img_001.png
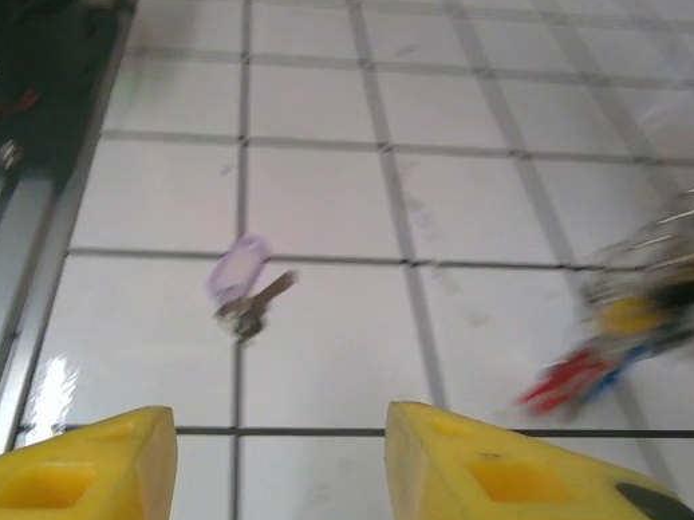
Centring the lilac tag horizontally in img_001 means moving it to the right.
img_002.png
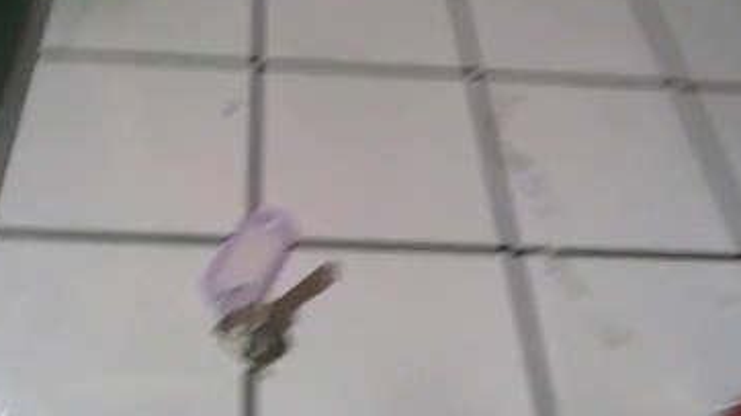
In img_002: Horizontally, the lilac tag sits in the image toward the left.
